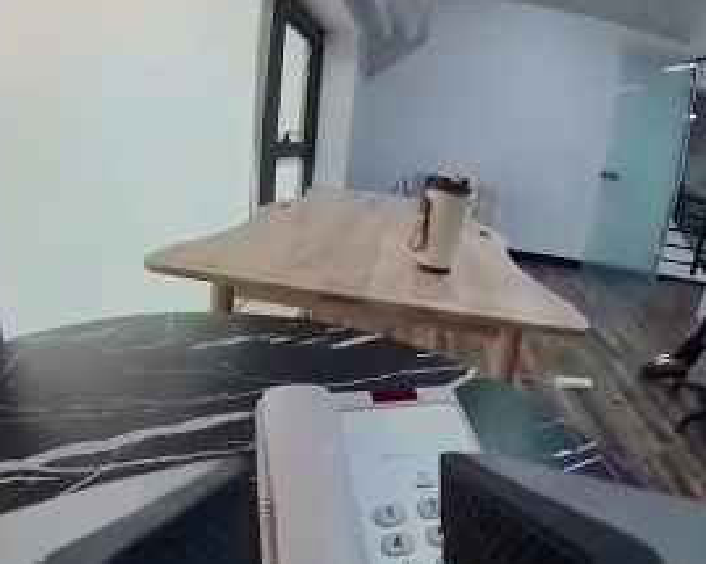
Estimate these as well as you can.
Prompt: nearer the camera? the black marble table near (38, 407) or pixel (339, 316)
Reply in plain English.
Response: In the depth comparison of the black marble table near (38, 407) and pixel (339, 316), the closer one is the black marble table near (38, 407).

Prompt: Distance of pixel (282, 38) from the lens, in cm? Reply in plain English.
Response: Pixel (282, 38) has a depth from the camera of 185.9 centimeters.

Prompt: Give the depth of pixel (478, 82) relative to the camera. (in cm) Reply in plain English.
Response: Pixel (478, 82) lies at roughly 325.5 centimeters from the camera.

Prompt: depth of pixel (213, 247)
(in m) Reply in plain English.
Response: From where the picture was taken, pixel (213, 247) is about 0.760 meters away.

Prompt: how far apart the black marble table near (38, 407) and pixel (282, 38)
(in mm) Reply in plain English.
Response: The vector from the black marble table near (38, 407) to pixel (282, 38) has a length of 2092 millimeters.

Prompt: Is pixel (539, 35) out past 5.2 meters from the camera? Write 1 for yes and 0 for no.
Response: 0

